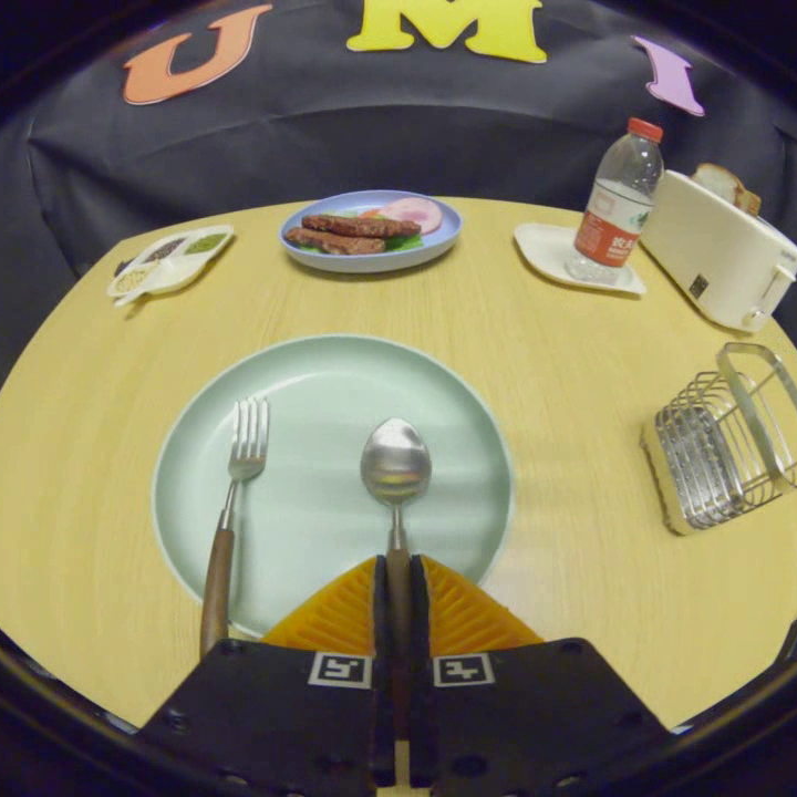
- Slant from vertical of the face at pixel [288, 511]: 88 degrees
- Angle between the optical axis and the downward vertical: 32 degrees
